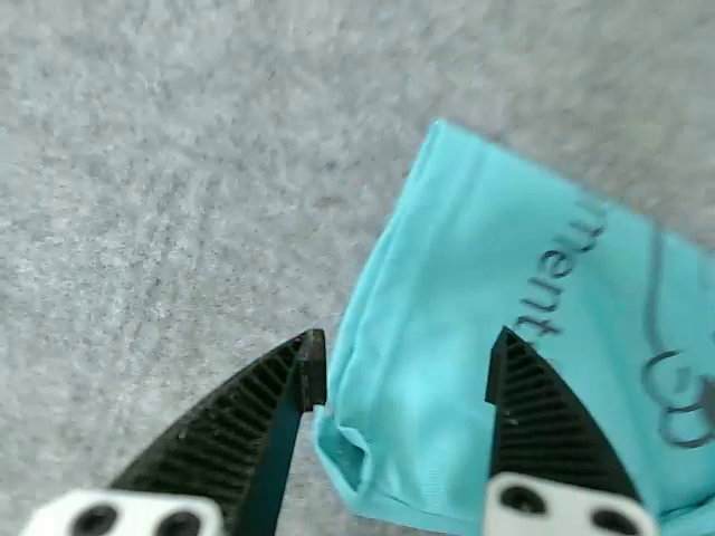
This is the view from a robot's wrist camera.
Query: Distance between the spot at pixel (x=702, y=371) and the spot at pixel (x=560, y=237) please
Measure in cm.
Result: 8 centimetres
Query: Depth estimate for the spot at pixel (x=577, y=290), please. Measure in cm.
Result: 20 centimetres
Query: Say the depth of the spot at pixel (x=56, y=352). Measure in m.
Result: 0.20 metres
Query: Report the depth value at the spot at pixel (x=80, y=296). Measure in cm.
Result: 20 centimetres
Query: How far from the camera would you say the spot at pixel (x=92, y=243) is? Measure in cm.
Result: 20 centimetres
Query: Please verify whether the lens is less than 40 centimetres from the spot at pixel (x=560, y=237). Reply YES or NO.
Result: YES
